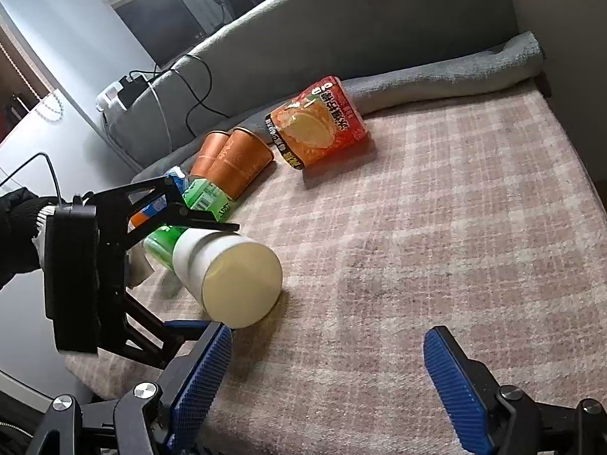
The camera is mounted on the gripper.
(1) What width must the gripper clear to close on the plain white cup? Answer in a sentence.
Solution: I'd estimate 6.4 centimetres.
(2) Let me know the depth of the pink checked blanket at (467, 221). Answer in a sentence.
Solution: The pink checked blanket sits about 22.3 centimetres away.
(3) What depth does the camera see the plain white cup at? Tell me briefly.
Solution: Looks like 22.8 centimetres.
